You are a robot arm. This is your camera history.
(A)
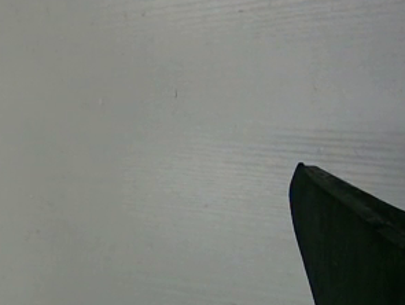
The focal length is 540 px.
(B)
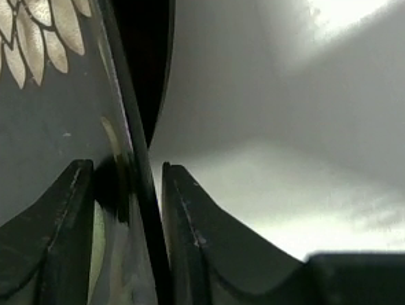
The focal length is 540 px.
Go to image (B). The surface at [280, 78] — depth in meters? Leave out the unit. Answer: 0.143
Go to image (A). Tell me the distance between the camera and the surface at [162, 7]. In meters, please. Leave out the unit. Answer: 0.307
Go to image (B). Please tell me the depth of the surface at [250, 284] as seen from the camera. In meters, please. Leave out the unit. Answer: 0.070
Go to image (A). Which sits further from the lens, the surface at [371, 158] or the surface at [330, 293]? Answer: surface at [371, 158]
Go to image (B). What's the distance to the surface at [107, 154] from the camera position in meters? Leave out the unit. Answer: 0.138
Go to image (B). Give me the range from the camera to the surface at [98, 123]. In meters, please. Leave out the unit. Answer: 0.139
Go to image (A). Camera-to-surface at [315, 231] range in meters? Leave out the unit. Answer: 0.135
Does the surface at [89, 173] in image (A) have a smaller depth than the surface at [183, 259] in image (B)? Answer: No.
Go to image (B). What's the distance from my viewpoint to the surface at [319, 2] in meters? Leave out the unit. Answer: 0.129
